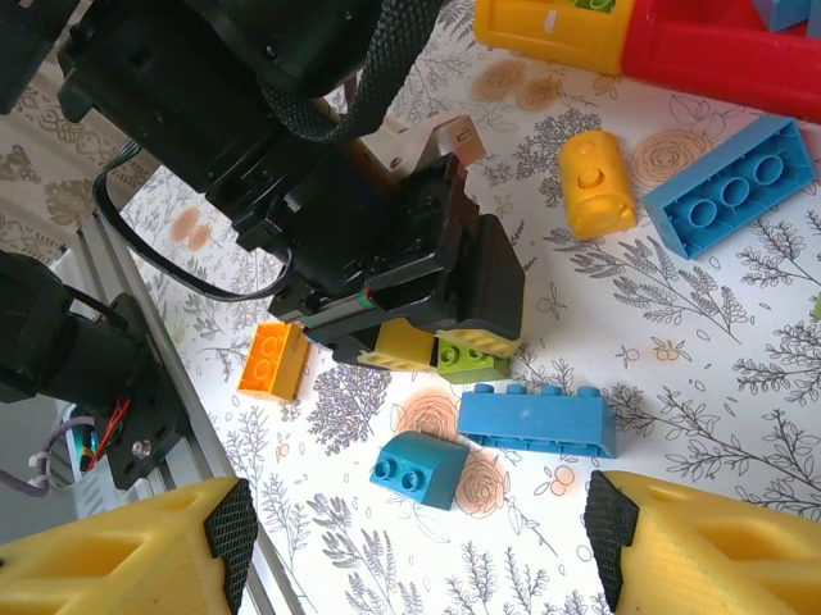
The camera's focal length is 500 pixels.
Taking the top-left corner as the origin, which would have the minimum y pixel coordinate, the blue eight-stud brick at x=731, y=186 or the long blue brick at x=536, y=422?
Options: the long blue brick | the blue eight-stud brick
the blue eight-stud brick
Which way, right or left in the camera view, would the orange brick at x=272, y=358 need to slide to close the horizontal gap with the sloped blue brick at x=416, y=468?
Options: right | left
right
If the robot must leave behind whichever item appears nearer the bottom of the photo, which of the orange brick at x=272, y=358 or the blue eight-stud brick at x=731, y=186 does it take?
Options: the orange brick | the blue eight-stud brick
the blue eight-stud brick
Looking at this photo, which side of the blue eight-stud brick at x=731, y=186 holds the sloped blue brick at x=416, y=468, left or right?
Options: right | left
left
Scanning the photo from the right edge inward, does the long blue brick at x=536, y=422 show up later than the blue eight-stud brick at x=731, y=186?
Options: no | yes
yes
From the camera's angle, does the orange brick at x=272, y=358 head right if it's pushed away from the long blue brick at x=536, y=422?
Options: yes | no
no
